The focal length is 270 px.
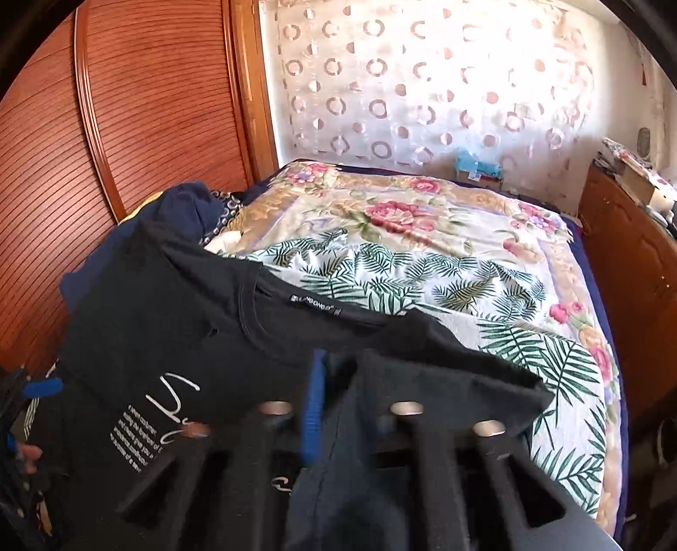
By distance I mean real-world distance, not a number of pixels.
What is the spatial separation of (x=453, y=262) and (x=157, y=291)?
0.684 meters

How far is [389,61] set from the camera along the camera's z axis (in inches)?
52.41

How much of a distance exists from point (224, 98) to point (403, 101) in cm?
113.2

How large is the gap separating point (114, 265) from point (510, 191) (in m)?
1.987

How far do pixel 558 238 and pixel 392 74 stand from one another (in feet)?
4.511

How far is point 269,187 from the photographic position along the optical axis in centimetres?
117.0

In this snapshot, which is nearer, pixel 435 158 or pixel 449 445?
pixel 449 445

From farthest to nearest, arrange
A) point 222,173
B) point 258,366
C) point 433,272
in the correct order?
point 222,173 → point 433,272 → point 258,366

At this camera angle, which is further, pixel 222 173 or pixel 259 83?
pixel 259 83

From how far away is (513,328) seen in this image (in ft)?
0.797

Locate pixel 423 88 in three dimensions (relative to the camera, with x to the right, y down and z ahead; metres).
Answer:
(0.529, -1.195, 1.380)

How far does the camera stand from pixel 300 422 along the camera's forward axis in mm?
71

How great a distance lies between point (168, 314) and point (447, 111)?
5.967ft

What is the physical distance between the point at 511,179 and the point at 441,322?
1.749 meters

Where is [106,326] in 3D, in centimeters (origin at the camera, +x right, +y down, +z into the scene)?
(-26.2, 5.2, 22.3)

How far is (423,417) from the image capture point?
7.1cm

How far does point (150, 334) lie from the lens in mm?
241

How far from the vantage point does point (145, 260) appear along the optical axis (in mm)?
272

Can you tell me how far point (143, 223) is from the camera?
11.37 inches

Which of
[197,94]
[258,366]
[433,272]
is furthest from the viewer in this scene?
[197,94]

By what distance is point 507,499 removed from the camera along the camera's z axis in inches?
1.43

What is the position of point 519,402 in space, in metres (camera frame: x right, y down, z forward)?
(0.136, 0.093, 0.156)

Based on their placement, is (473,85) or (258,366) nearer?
(258,366)
